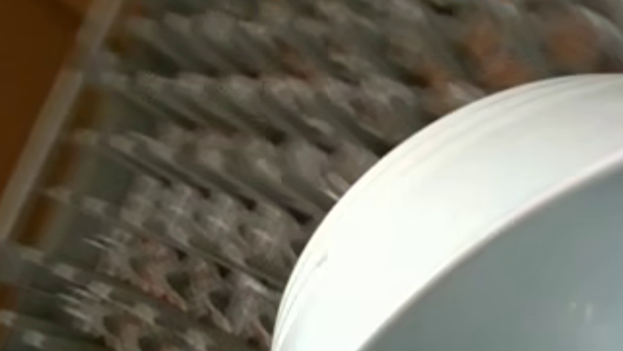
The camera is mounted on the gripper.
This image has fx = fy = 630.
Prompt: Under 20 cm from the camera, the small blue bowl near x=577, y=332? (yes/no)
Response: yes

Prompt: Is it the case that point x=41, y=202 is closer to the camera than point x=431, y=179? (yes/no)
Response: no

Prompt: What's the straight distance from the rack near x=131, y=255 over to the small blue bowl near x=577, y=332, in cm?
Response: approximately 42.1 cm

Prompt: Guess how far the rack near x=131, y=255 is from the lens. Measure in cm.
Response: approximately 50.5 cm

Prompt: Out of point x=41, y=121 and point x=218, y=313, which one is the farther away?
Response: point x=41, y=121

